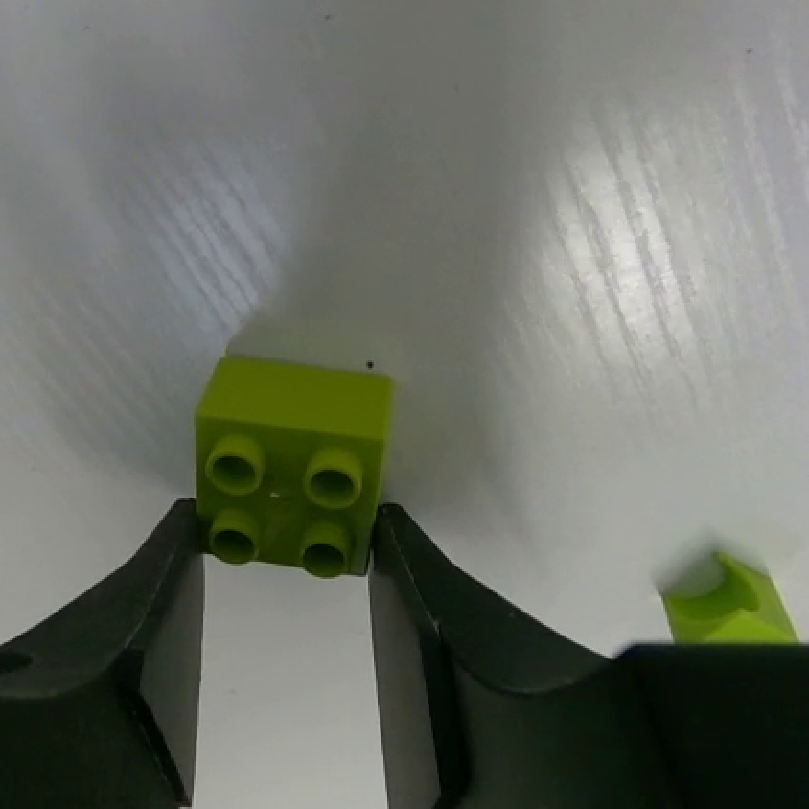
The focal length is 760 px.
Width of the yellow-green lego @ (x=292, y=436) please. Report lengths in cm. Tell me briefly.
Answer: The true width of the yellow-green lego @ (x=292, y=436) is 3.1 centimetres.
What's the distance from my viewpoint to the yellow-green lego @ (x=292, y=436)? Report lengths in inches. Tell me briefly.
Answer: Along the camera's viewing axis, the yellow-green lego @ (x=292, y=436) is 4.8 inches out.
